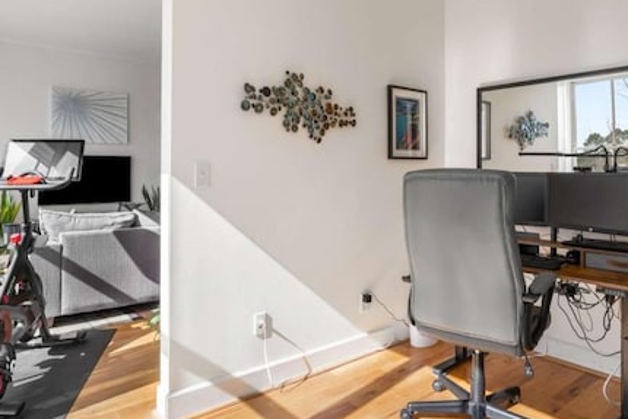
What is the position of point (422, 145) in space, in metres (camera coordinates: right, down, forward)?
(0.79, -0.47, 3.25)

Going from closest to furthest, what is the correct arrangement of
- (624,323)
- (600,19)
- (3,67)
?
(624,323)
(600,19)
(3,67)

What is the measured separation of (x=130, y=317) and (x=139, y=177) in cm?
312

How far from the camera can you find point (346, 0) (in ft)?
8.96

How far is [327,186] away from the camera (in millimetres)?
2737

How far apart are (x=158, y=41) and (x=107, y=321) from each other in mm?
3478

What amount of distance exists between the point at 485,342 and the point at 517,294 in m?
0.25

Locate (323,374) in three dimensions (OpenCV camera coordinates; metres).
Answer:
(0.05, 0.94, 2.68)

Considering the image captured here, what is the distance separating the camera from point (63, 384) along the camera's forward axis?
2524mm

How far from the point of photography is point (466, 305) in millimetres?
1871

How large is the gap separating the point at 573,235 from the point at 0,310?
313cm

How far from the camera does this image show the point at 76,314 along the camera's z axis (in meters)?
3.67

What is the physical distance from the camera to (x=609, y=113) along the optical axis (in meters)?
2.50

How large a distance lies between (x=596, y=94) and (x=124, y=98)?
559 centimetres

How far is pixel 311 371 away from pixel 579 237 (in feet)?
5.45

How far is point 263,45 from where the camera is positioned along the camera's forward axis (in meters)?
2.36

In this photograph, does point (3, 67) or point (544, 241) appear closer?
point (544, 241)

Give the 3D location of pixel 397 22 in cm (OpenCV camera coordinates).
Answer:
(58, -129, 302)

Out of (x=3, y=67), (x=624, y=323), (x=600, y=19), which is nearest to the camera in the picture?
(x=624, y=323)

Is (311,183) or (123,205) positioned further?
(123,205)

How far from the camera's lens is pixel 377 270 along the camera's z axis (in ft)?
10.0

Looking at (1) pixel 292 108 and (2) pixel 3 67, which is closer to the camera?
(1) pixel 292 108

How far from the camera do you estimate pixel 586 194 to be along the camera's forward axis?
241 cm
